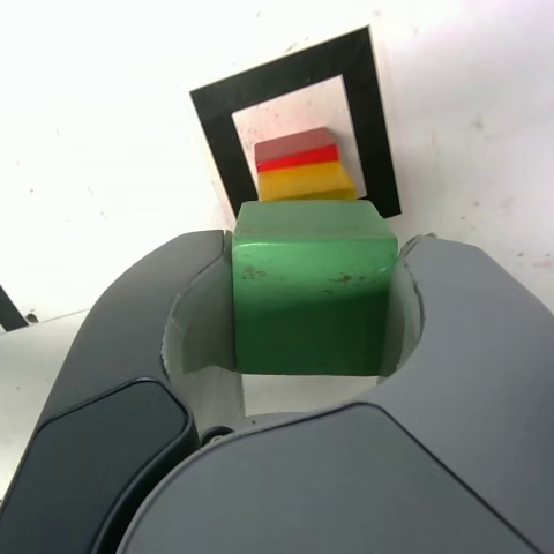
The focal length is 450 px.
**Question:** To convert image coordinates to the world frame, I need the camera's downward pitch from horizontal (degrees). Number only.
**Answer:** 60

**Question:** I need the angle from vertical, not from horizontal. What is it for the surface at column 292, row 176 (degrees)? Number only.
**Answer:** 5

